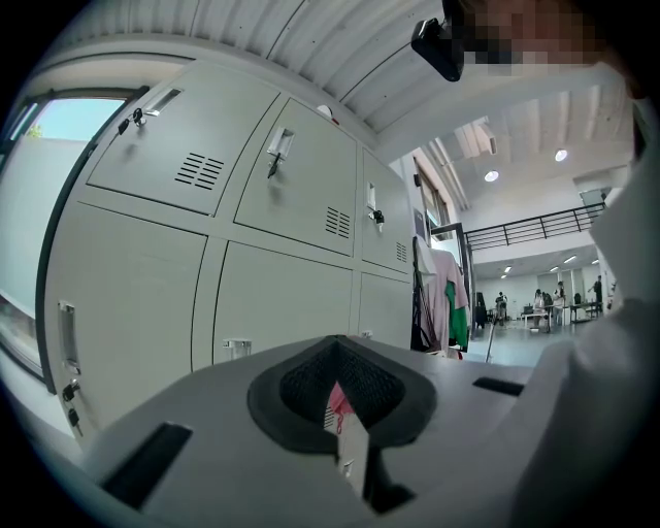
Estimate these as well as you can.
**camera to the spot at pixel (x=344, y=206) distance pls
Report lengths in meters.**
0.379 meters

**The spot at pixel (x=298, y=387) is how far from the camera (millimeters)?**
67 millimeters

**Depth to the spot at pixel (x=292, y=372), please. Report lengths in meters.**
0.065 meters

